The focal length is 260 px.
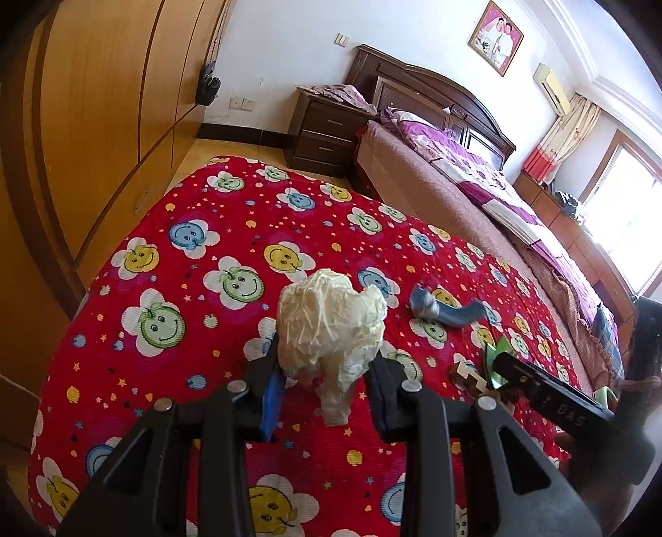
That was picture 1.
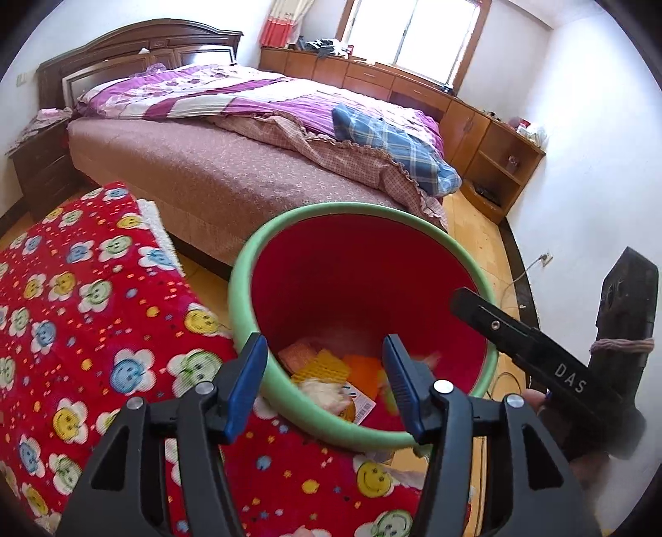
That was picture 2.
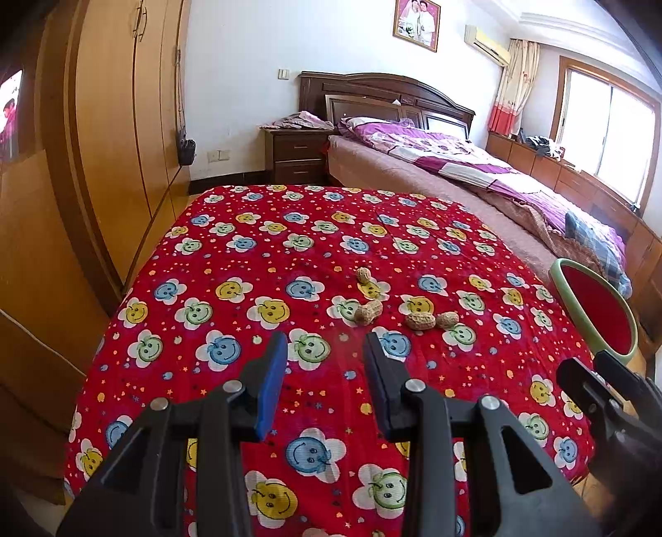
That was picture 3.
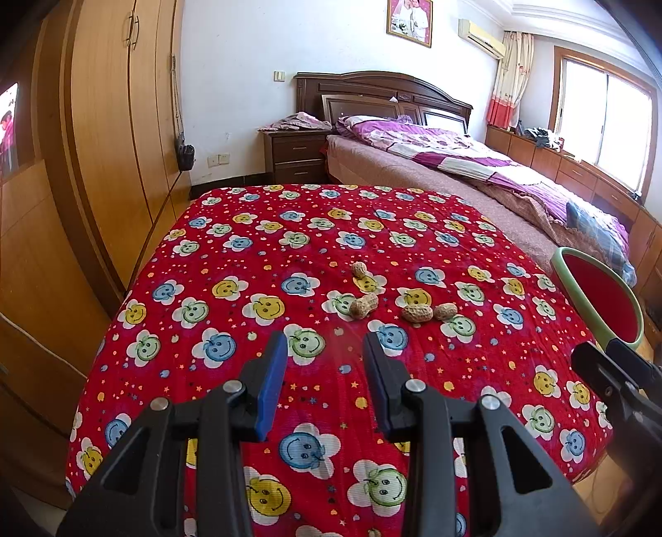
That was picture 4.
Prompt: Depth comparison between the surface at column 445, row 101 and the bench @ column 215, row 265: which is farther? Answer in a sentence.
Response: Between the surface at column 445, row 101 and the bench @ column 215, row 265, the object deeper in the scene is the surface at column 445, row 101.

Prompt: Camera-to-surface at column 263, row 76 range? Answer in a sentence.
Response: From the viewpoint of this photo, the surface at column 263, row 76 is 147.6 cm away.

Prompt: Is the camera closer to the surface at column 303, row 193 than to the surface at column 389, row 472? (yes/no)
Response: no

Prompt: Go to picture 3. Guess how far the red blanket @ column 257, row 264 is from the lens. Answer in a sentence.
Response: The camera depth at the red blanket @ column 257, row 264 is 28.2 cm.

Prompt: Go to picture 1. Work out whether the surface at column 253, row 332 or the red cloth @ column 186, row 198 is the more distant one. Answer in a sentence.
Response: Of the surface at column 253, row 332 and the red cloth @ column 186, row 198, the one farther from the camera is the red cloth @ column 186, row 198.

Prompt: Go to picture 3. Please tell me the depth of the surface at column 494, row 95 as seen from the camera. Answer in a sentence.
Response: The camera's distance to the surface at column 494, row 95 comes out to 219.3 cm.

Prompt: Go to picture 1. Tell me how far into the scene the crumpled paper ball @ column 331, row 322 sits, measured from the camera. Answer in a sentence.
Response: Looking through the camera, the crumpled paper ball @ column 331, row 322 is about 8.6 cm away.

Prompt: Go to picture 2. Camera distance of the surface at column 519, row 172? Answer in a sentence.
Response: The surface at column 519, row 172 is at a depth of 161.6 cm.

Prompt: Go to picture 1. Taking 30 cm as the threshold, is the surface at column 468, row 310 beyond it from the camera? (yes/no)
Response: no

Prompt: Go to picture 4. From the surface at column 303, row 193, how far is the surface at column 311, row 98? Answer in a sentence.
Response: The direct distance between the surface at column 303, row 193 and the surface at column 311, row 98 works out to 178.5 cm.

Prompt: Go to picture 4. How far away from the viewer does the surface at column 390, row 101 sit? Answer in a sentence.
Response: The camera's distance to the surface at column 390, row 101 comes out to 188.3 cm.

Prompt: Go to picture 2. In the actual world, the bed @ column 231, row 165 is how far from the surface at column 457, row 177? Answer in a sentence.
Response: The surface at column 457, row 177 lies at a distance from the bed @ column 231, row 165 of about 60.9 cm.

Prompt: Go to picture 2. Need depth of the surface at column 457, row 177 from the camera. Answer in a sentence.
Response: Seen from the camera, the surface at column 457, row 177 lies at a depth of 62.5 cm.

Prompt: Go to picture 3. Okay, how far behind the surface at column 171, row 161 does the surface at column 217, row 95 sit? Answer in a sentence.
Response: The depth gap between the surface at column 171, row 161 and the farther surface at column 217, row 95 is 32.5 cm.

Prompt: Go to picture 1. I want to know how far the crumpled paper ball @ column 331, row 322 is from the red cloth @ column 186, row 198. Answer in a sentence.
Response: Going straight from the crumpled paper ball @ column 331, row 322 to the red cloth @ column 186, row 198 covers 18.3 cm.

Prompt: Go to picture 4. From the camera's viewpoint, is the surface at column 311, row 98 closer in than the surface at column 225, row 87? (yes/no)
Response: no

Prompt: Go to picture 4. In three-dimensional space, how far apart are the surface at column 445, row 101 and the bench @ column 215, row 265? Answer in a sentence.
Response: The real-world distance between the surface at column 445, row 101 and the bench @ column 215, row 265 is approximately 297.8 cm.

